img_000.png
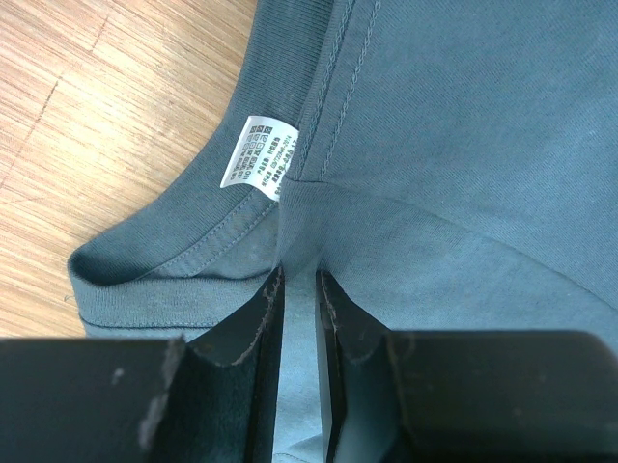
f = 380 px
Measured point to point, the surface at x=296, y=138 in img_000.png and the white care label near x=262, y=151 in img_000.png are 0.5 in apart.
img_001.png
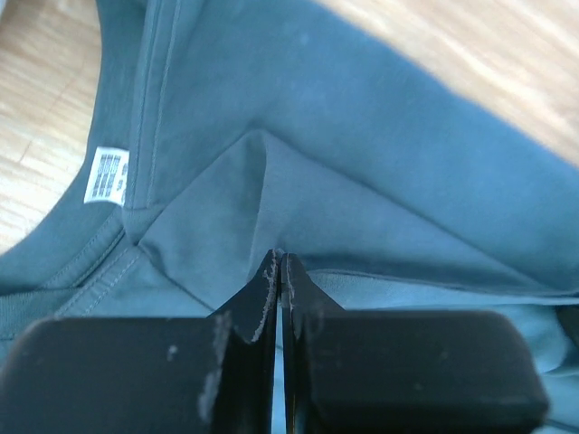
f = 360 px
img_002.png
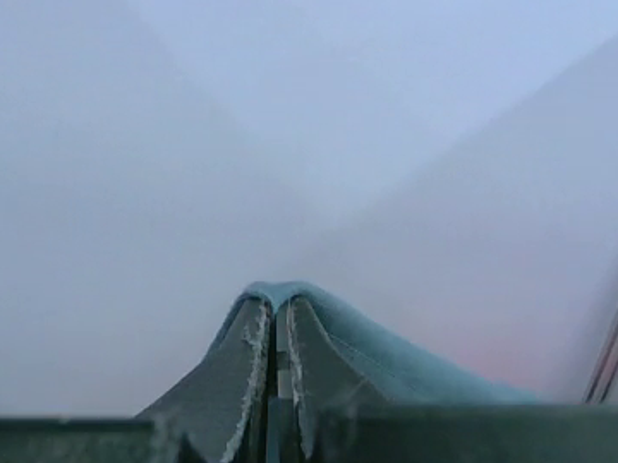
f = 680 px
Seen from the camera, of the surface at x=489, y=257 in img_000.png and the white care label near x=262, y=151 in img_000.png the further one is the surface at x=489, y=257 in img_000.png.
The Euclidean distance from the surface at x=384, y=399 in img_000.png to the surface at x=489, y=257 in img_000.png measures 5.5 in.
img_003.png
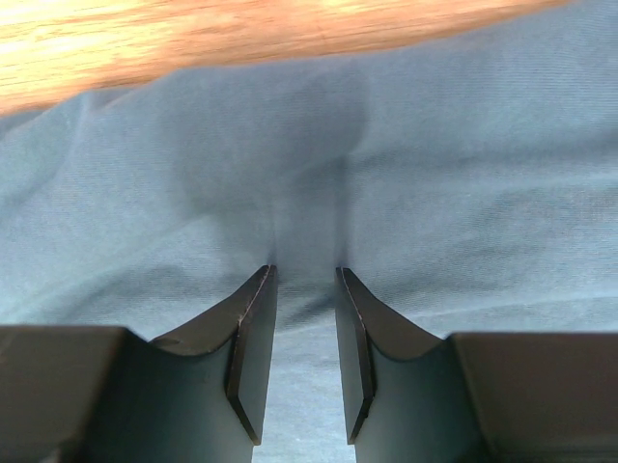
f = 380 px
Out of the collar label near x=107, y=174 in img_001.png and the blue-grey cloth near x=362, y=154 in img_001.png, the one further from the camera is the blue-grey cloth.
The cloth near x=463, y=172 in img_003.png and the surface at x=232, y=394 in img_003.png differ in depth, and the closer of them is the surface at x=232, y=394 in img_003.png.
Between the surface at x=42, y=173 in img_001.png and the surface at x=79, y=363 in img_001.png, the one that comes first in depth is the surface at x=79, y=363 in img_001.png.
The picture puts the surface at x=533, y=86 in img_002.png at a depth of 36.7 in.
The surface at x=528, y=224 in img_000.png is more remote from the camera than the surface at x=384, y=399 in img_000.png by 4.5 in.
